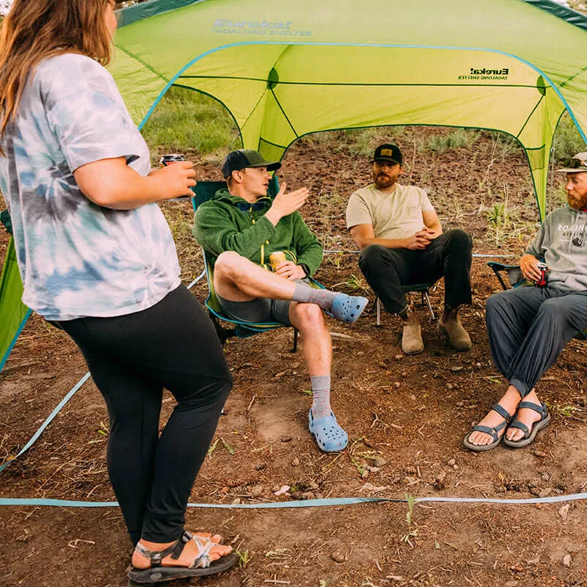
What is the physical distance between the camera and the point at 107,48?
1.49 metres

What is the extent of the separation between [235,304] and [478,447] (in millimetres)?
1420

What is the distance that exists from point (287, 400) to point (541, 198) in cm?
284

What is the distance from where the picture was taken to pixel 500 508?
2.46 metres

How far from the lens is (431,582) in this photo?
2101 mm

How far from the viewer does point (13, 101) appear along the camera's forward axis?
54.1 inches

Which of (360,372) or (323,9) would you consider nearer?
(323,9)

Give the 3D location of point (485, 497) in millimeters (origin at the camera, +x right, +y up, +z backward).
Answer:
(789, -834, -2522)

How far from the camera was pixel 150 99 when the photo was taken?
2.70 meters

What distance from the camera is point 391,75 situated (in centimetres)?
458

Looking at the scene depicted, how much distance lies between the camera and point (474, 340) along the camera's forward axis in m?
3.96

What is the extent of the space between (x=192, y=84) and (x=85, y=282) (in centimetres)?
329

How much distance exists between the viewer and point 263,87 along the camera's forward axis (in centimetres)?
479

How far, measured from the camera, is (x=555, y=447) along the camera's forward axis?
2.85m

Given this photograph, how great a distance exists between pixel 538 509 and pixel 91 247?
201 centimetres

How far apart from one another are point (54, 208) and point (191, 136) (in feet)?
23.7

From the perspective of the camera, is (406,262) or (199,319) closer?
(199,319)

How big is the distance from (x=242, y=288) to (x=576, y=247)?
71.8 inches

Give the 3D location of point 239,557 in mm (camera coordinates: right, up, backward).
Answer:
(-190, -932, -2226)

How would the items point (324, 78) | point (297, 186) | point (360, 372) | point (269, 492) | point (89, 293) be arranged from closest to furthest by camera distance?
point (89, 293) < point (269, 492) < point (360, 372) < point (324, 78) < point (297, 186)

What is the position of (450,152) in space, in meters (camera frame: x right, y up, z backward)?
(2.19, 1.98, -8.22)

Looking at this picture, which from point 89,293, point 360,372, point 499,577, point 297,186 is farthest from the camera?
point 297,186

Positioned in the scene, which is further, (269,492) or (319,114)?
(319,114)
